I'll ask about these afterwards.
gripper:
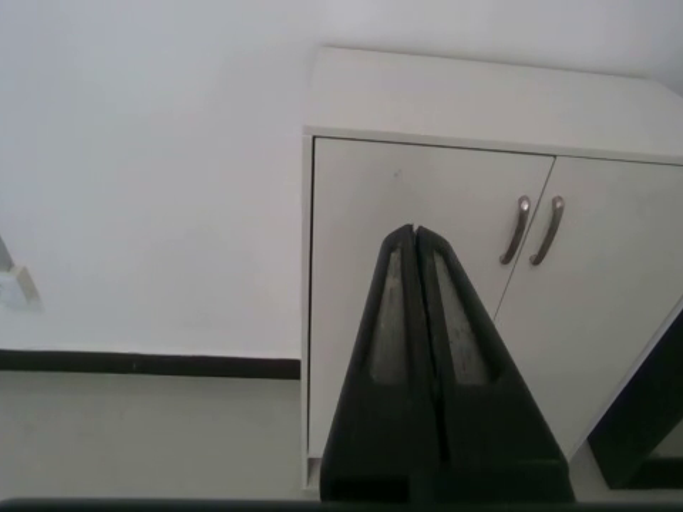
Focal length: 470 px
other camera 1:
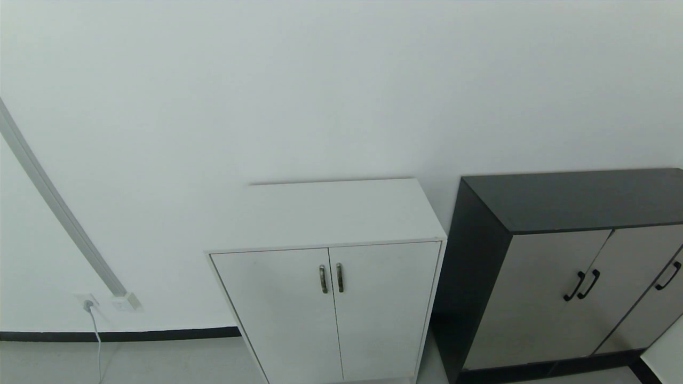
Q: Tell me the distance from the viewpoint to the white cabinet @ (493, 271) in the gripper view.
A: About 515 mm from the camera.
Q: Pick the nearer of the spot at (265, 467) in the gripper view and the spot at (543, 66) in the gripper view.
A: The spot at (543, 66) in the gripper view is nearer the lens.
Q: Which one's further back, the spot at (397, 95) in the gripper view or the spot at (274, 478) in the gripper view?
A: The spot at (274, 478) in the gripper view.
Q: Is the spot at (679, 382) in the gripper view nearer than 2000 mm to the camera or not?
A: yes
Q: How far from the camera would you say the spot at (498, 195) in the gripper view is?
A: Approximately 451 mm.
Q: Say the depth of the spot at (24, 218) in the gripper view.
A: Maybe 776 mm.
